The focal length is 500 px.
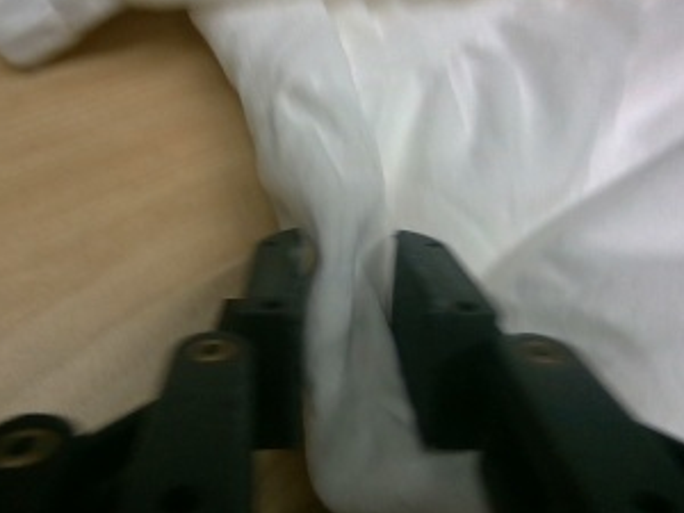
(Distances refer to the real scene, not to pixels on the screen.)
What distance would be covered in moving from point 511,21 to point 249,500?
6.79 inches

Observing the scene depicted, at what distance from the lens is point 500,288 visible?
0.117 meters

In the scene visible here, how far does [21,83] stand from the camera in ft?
0.464

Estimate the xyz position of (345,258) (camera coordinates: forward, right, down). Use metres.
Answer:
(0.101, 0.000, 0.000)

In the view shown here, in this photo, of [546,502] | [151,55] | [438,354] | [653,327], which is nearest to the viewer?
[546,502]

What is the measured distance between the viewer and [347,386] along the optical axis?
92 millimetres

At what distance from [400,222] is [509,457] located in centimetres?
6.2

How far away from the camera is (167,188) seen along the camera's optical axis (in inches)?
5.20

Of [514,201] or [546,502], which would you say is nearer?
[546,502]

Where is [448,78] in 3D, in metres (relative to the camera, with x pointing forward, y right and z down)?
(0.153, 0.032, -0.054)

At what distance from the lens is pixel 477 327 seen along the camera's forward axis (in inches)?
3.01

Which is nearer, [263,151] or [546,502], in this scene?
[546,502]

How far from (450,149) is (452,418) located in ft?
0.271

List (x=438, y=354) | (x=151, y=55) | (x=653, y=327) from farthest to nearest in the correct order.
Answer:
(x=151, y=55), (x=653, y=327), (x=438, y=354)

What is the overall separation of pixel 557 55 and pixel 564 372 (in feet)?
0.447

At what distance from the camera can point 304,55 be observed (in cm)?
13.6

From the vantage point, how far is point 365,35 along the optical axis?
15.4 centimetres

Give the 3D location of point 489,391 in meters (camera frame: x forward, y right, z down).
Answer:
(0.075, 0.021, 0.020)

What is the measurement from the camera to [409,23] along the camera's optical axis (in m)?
0.162

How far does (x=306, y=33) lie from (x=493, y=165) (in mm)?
65

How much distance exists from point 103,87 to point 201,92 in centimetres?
3.0

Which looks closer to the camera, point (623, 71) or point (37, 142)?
point (37, 142)

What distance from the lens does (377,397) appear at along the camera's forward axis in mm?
91
